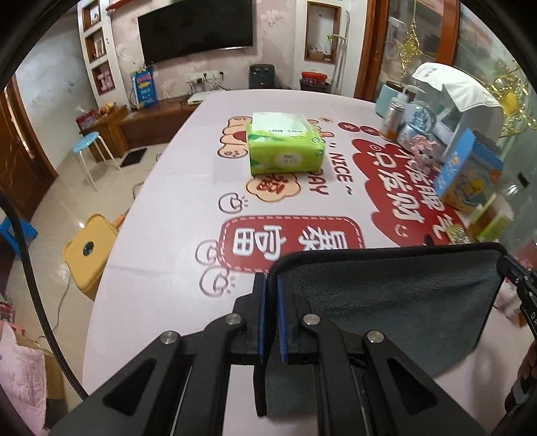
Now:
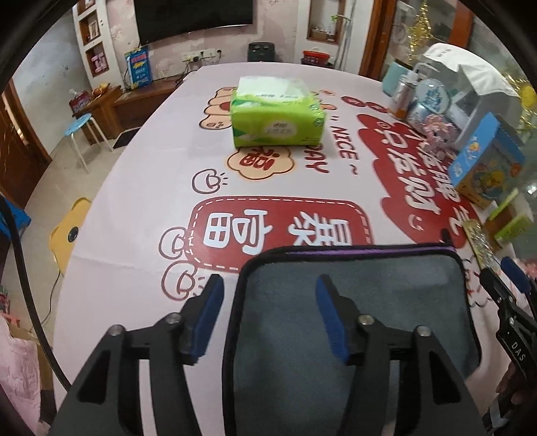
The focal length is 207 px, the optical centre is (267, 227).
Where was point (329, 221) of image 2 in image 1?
[329, 233]
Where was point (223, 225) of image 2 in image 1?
[248, 238]
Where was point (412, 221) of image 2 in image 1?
[398, 230]
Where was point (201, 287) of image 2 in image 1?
[234, 285]
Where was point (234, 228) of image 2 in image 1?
[257, 240]
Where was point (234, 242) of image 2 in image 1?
[257, 250]
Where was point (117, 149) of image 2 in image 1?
[125, 167]
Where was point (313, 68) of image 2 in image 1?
[312, 94]
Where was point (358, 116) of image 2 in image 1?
[353, 142]
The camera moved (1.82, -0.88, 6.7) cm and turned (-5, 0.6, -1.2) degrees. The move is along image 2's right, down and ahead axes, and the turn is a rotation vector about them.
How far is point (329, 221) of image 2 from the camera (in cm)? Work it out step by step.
Match in image 1: (329, 233)
Lens distortion: small
Without the rotation = (329, 233) rotated by (5, -0.6, 1.2) degrees = (327, 216)
Parallax in y = 216 − 221 = -5 px, too small to triangulate
Estimated depth ≈ 23.2 cm
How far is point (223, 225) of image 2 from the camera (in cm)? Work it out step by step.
Match in image 1: (248, 238)
Lens distortion: small
Without the rotation = (248, 238) rotated by (5, -0.6, 1.2) degrees = (246, 220)
Parallax in x = 246 − 223 = 23 px
Pixels from centre = 246 − 267 = -21 px
Depth = (focal length × move right − pixels from centre × move ahead) / parallax = (207 × 1.82 − (-21) × 6.7) / 23 = (376.74 − (-140.7)) / 23 = 517.44 / 23 = 22.5 cm
